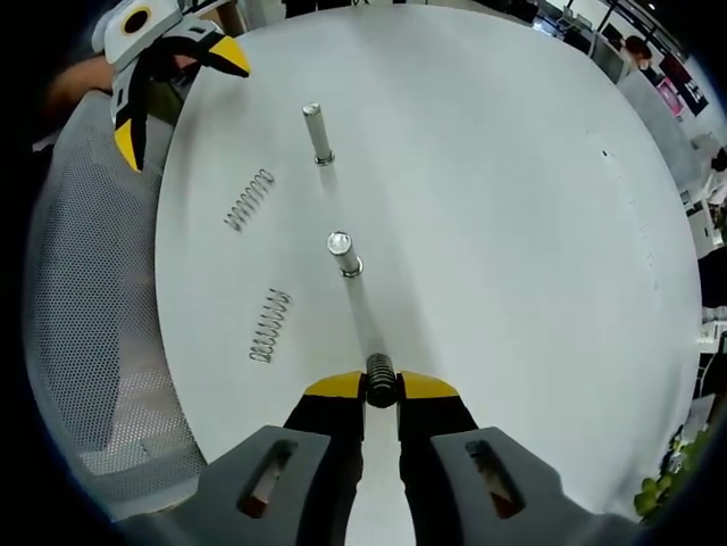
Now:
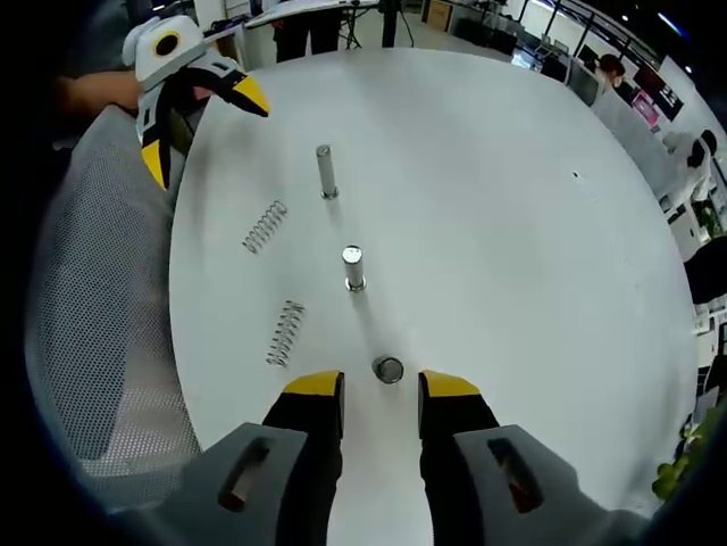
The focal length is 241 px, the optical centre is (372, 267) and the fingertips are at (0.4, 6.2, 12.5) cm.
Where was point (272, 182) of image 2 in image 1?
[261, 148]
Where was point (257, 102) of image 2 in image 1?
[235, 63]
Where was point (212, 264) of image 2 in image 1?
[196, 245]
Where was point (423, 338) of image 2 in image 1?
[422, 328]
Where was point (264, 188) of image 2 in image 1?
[252, 155]
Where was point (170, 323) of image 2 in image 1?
[157, 310]
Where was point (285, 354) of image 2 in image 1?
[271, 348]
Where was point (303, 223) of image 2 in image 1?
[293, 194]
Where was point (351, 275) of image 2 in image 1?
[342, 262]
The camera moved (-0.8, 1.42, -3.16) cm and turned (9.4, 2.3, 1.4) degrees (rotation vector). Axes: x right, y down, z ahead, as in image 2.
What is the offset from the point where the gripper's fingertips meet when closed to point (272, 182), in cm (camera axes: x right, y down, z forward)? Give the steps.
In image 1: (261, 148)
Lens distortion: too large to triangulate
Depth by eye ≈ 23.3 cm
Right of the camera ≈ -10.9 cm
Down from the camera ≈ -9.2 cm
From the fingertips = (right, down, depth) - fingertips = (-10.9, -9.2, 23.3) - (0.4, 6.2, 12.5) = (-11.3, -15.4, 10.8) cm
Is that point where the fingertips would close? no
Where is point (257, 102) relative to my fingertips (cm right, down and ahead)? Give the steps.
In image 1: (235, 63)
Lens distortion: too large to triangulate
Depth by eye ≈ 15.8 cm
Right of the camera ≈ -10.3 cm
Down from the camera ≈ -14.6 cm
From the fingertips = (right, down, depth) - fingertips = (-10.3, -14.6, 15.8) - (0.4, 6.2, 12.5) = (-10.7, -20.8, 3.3) cm
Is that point where the fingertips would close? no
